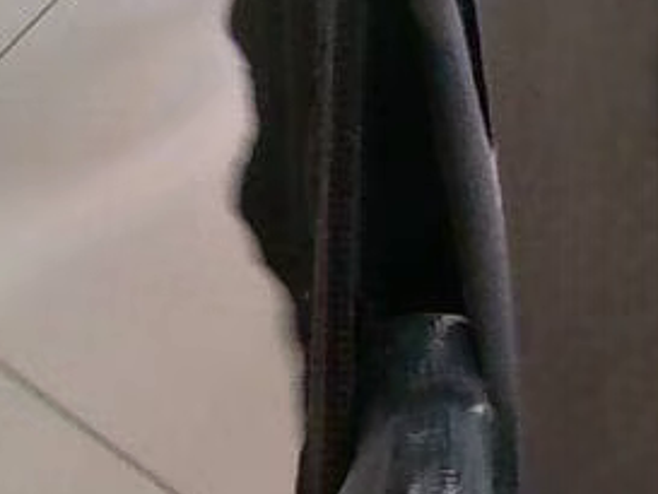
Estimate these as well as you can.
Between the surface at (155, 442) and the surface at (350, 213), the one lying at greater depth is the surface at (155, 442).
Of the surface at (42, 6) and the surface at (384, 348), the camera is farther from the surface at (42, 6).
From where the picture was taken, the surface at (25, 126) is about 92.5 cm away.
